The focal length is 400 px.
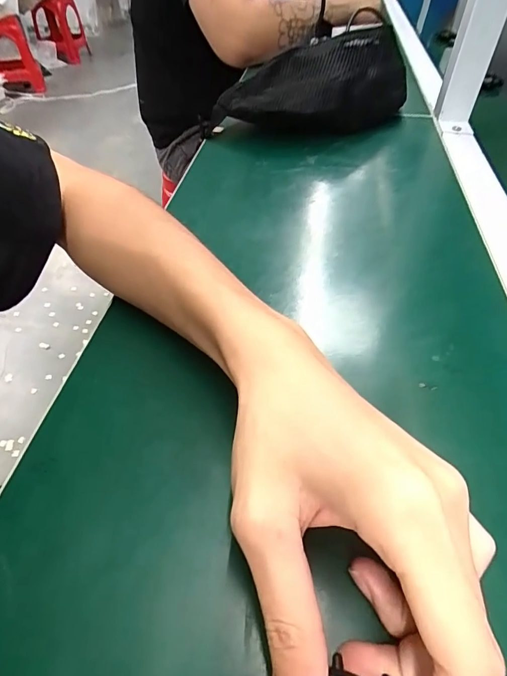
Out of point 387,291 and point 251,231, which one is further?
point 387,291

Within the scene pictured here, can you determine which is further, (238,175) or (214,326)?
(238,175)

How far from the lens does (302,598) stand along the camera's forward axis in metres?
0.139

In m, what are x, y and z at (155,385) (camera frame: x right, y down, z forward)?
(-0.062, 0.030, 0.252)

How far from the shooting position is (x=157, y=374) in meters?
0.256

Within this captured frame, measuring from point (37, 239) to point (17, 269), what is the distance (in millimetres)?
26

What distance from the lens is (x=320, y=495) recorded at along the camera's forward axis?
5.77 inches

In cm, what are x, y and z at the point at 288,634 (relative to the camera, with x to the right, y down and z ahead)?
(1.2, 9.9, 13.4)

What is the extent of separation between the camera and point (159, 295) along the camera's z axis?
0.252m

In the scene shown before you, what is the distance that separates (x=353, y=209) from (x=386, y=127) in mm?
112

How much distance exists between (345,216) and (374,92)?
6.35 inches

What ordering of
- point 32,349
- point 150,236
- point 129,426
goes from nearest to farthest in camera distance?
point 129,426, point 150,236, point 32,349

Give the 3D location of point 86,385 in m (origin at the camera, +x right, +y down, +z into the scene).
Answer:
(-0.107, 0.030, 0.256)

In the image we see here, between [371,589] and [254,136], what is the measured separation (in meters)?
0.521

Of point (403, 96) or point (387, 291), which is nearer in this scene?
point (403, 96)

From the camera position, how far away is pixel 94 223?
0.937ft

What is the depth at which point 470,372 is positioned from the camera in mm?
253

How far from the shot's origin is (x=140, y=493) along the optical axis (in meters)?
0.208

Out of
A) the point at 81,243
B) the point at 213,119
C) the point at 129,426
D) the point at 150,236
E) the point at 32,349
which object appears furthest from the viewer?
the point at 32,349

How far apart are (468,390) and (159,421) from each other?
0.618 feet

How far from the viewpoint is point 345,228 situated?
627mm

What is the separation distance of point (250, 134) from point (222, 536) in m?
0.497

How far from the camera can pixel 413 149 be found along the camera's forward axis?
0.517m
